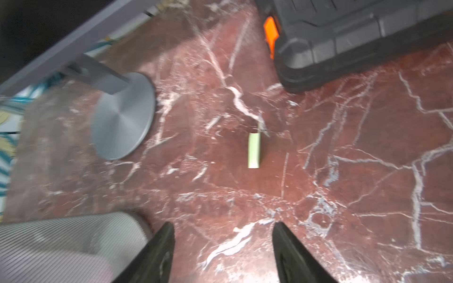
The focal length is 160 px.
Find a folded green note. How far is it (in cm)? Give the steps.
Position in the image: (254, 150)
Edges: (253, 168), (254, 133)
Apparent span = sqrt((254 - 253)^2 + (168 - 133)^2) = 35 px
True span ≈ 4.8 cm
Depth = focal length * true span / apparent span = 160 * 4.8 / 35 = 21.9 cm
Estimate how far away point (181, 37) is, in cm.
36.4
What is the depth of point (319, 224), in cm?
19.8
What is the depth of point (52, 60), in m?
0.17
